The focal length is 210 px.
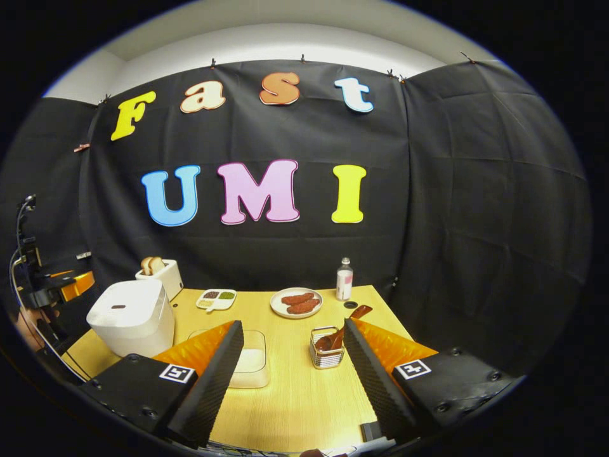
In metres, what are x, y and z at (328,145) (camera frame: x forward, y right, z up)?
(0.889, 0.117, 0.444)

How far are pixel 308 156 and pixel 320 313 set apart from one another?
752mm

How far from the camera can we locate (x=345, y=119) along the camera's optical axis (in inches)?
34.65

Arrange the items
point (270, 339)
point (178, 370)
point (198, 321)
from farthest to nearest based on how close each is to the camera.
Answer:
point (198, 321)
point (270, 339)
point (178, 370)

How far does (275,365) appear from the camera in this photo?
1.382 feet

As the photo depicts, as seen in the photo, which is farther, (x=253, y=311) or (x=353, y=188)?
(x=353, y=188)

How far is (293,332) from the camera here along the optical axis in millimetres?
570

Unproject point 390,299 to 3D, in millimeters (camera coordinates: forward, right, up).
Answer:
(1108, 538, -493)

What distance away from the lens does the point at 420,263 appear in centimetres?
93.3

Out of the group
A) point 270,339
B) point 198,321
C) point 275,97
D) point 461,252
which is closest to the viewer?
point 270,339

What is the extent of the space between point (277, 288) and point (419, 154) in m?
1.108

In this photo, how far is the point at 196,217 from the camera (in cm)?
85.8

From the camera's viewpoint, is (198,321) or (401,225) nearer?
(198,321)

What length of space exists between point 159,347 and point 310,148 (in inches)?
40.24

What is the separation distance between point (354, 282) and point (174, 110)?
1415 millimetres

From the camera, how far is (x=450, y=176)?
0.760m

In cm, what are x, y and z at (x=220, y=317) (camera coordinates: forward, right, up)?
(64.1, -30.7, -37.2)

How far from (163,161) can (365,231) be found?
1083 mm

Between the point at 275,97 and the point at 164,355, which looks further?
the point at 275,97

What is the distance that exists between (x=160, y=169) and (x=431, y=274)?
147.1 cm

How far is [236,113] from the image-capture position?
0.784 metres

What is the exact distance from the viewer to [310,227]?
941mm

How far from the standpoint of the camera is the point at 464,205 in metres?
0.700
